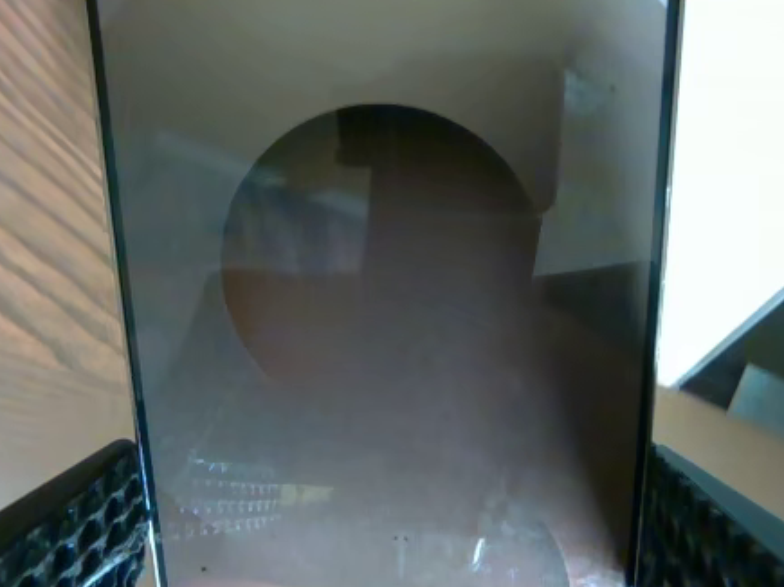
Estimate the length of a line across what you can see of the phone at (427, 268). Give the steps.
Physical size ≈ 7.9 cm
Edges: (119, 268), (658, 268)
Size in pixels = 658 − 119 = 539 px
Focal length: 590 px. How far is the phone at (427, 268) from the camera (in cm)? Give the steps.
Depth = focal length × physical size / size in pixels = 590 × 7.9 / 539 = 8.6 cm
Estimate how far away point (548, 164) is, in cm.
8.3
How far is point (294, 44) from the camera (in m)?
0.079
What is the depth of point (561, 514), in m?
0.094
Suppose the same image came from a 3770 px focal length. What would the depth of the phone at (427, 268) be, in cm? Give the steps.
Depth = focal length × physical size / size in pixels = 3770 × 7.9 / 539 = 55.3 cm
